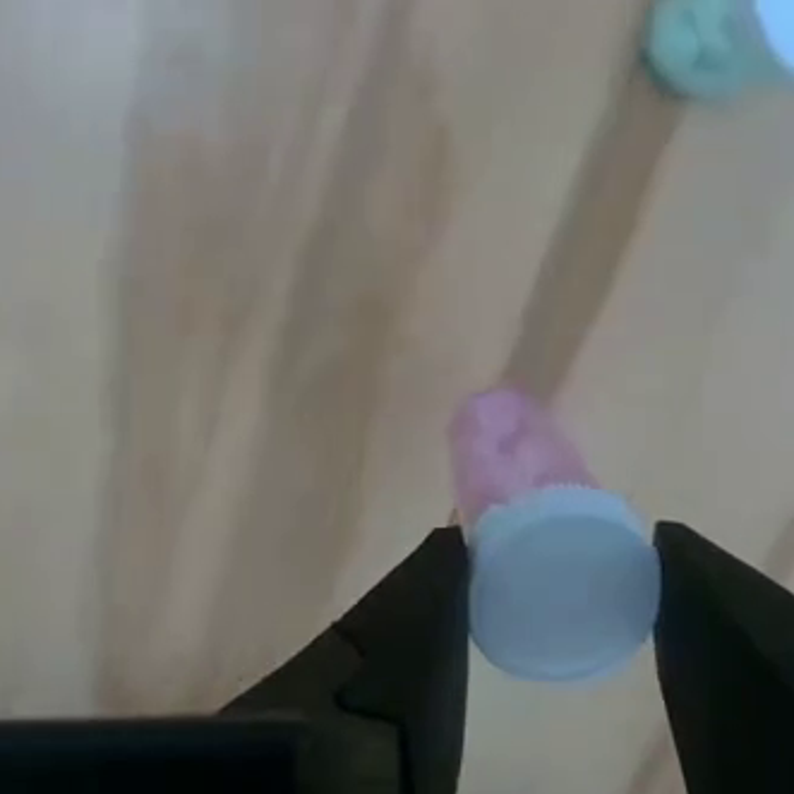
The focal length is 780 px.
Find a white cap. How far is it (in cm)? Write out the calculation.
Position in the image: (564, 557)
Edge pixels: (471, 582), (658, 582)
Apparent span = 658 − 471 = 187 px
True span ≈ 2.3 cm
Distance = focal length × true span ÷ apparent span = 780 × 2.3 ÷ 187 = 9.6 cm
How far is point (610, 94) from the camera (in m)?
0.153
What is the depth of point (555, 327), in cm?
16.7
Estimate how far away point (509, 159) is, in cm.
15.5
